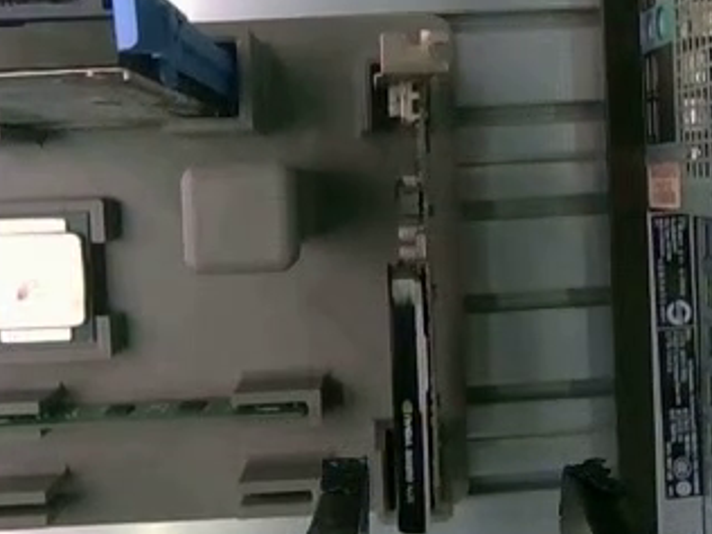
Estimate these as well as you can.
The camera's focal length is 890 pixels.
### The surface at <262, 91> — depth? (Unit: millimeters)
354

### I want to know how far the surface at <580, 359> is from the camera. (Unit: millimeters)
382

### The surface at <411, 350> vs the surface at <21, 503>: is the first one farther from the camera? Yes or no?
no

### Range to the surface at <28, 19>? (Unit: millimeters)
222

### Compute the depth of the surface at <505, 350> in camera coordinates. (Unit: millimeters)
383

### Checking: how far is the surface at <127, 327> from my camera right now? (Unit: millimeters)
383

